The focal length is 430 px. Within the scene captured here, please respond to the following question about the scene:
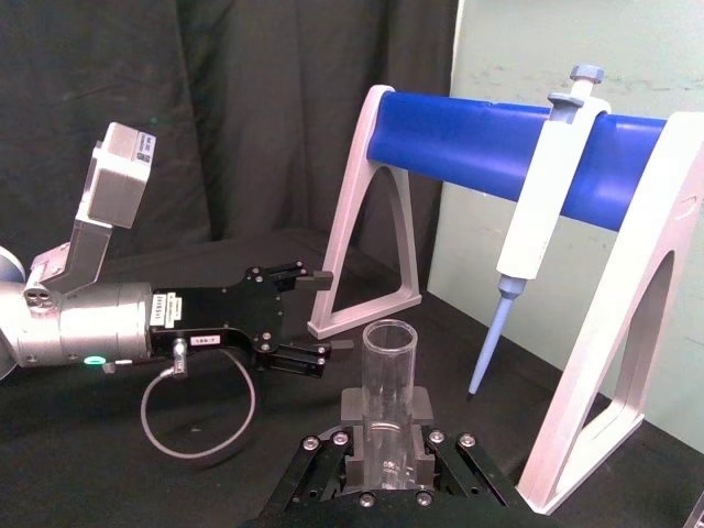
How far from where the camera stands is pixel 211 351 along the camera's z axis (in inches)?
18.88

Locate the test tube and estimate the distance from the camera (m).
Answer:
[387,369], 0.133 m

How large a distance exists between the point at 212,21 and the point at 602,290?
64.9cm

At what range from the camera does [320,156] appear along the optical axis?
32.29 inches

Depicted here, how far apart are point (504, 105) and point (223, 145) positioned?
1.715 feet

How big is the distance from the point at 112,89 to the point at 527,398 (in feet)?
2.16

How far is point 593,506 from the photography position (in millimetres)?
331

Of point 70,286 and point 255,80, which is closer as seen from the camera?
point 70,286

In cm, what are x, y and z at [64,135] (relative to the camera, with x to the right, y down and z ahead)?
(-39.7, -17.9, 59.4)

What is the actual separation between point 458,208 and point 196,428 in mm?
720

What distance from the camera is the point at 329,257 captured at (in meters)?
0.50

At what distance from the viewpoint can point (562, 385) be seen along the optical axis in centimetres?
29.2

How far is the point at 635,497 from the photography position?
33.9cm

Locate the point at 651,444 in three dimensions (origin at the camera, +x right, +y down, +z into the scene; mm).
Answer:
(269, 162, 385)

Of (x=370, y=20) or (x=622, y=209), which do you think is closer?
(x=622, y=209)

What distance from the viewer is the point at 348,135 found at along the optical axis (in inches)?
32.42

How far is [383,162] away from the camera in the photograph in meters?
0.44
